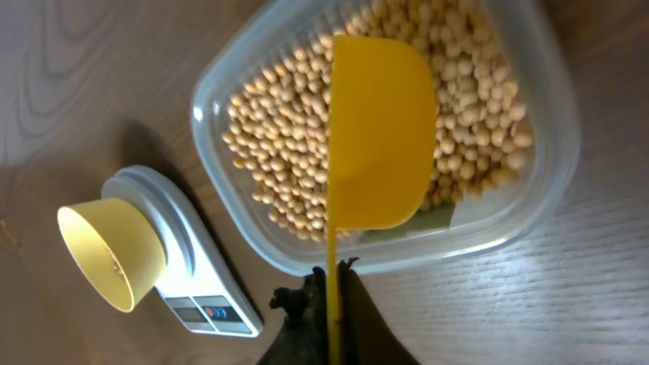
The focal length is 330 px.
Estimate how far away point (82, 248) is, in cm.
35.2
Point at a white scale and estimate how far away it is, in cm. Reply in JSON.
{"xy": [197, 287], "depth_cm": 35.7}
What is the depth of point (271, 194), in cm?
19.1
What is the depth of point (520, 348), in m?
0.206
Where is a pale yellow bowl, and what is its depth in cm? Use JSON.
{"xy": [114, 243], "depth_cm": 28.1}
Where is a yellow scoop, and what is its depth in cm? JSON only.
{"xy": [381, 112], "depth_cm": 8.9}
